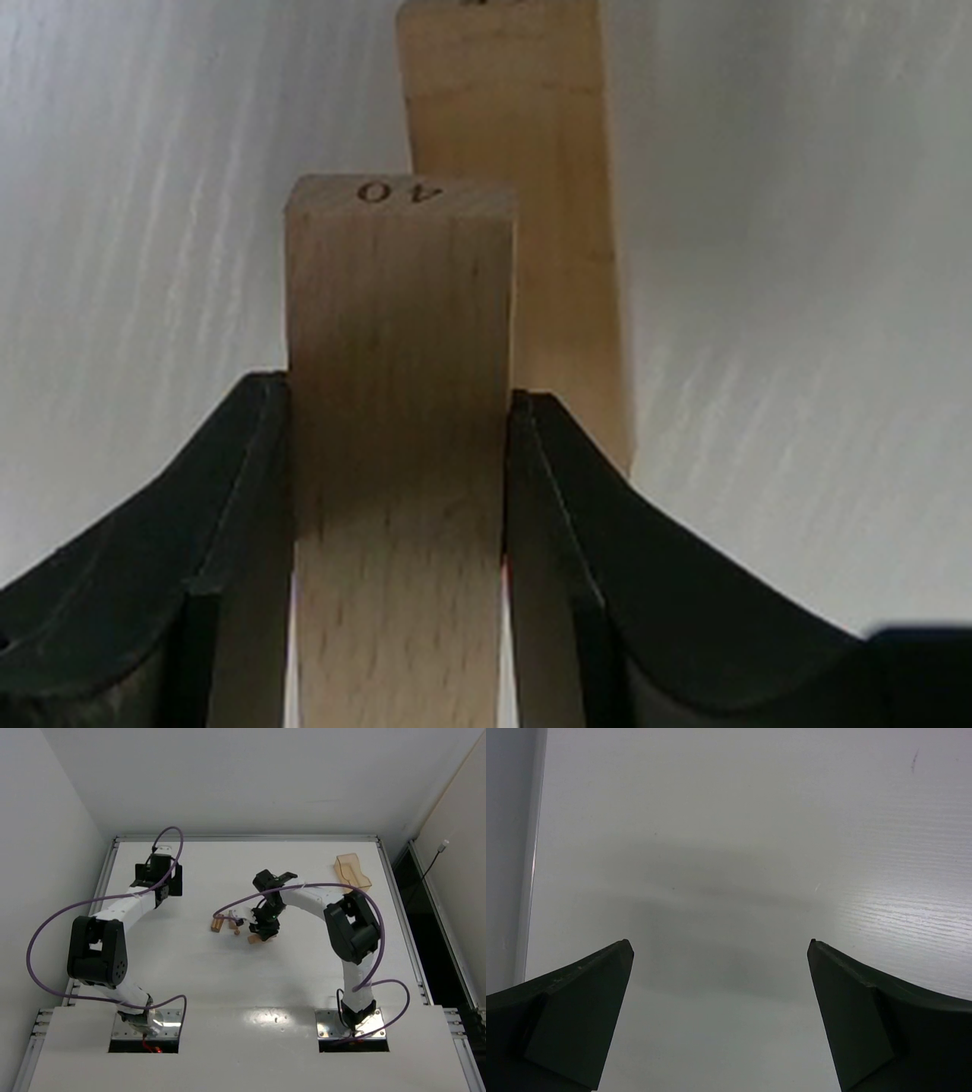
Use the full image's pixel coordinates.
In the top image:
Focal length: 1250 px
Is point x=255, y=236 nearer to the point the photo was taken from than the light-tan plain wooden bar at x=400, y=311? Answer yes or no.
no
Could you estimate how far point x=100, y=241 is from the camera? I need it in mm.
around 173mm
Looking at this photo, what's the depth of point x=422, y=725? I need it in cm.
around 15.2cm
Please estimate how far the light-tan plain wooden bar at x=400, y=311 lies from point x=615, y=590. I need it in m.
around 0.049m
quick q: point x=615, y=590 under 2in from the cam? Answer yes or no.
no
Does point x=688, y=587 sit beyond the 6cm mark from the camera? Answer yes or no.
yes
